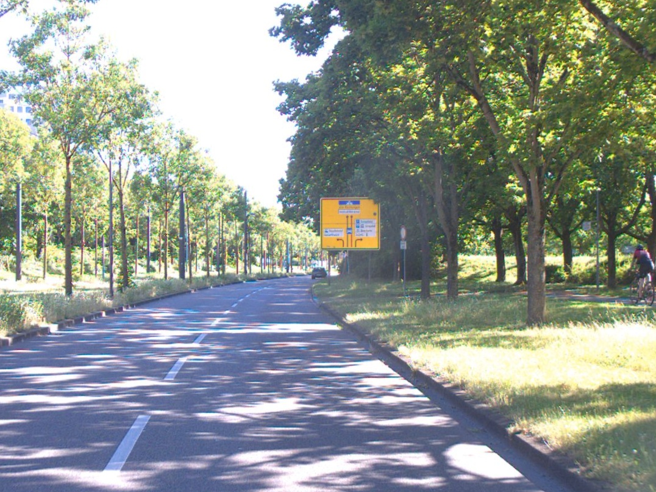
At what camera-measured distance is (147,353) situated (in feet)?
53.7

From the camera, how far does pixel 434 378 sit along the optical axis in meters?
12.3

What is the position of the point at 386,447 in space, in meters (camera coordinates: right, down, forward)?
(0.49, 1.62, 8.36)

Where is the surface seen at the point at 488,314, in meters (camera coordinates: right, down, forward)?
(3.83, 1.58, 24.08)

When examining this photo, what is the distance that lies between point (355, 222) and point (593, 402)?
4907 centimetres

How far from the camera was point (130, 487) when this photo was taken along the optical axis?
6657mm

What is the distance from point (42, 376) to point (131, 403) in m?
2.91

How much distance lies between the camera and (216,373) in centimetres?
1354

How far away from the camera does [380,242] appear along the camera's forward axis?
5835cm

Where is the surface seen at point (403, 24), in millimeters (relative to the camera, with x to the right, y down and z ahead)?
(1102, -3116, 14712)

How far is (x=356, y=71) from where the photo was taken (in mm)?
21788

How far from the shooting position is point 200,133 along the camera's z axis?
50754mm

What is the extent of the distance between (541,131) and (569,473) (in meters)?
14.7

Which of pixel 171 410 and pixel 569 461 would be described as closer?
pixel 569 461

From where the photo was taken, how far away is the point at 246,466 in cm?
742

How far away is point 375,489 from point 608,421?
265 centimetres

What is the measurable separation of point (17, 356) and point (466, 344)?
732 cm

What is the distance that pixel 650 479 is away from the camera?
253 inches

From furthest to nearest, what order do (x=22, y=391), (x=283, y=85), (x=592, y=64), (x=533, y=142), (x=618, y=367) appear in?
(x=283, y=85) > (x=533, y=142) > (x=592, y=64) > (x=618, y=367) > (x=22, y=391)

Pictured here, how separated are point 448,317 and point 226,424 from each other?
14.9 meters

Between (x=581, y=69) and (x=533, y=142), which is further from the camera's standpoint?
(x=533, y=142)

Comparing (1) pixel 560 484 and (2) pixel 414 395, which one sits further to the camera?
(2) pixel 414 395

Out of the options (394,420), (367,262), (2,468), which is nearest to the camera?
(2,468)
